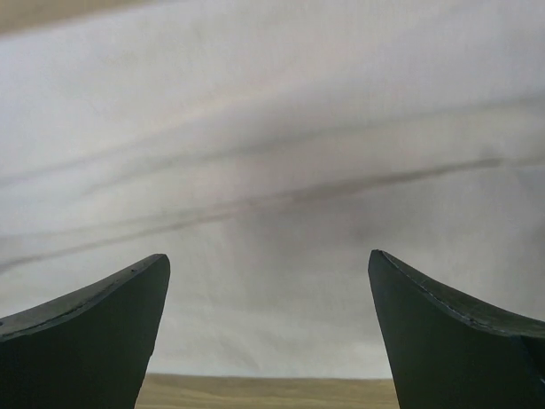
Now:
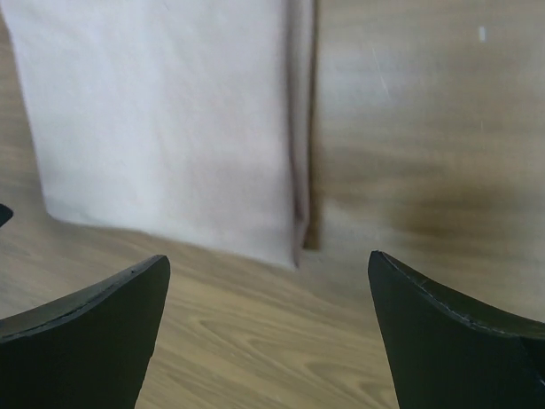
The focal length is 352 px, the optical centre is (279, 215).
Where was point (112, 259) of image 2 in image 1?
out of view
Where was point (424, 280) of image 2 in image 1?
on the gripper
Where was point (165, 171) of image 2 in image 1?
hidden
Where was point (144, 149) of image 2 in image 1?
hidden
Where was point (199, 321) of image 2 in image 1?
out of view
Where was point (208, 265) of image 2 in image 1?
hidden
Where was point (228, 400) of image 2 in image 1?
out of view
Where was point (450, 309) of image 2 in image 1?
on the gripper
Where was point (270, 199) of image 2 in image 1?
hidden
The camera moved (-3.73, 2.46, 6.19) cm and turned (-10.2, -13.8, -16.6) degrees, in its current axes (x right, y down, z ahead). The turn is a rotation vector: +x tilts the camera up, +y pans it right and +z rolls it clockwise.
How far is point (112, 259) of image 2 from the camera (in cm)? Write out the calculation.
Match in image 1: out of view, so can't triangulate
Estimated depth ≈ 30.1 cm
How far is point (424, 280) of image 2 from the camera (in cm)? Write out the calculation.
Match in image 1: it moves with the camera, so can't triangulate
Estimated depth ≈ 10.6 cm
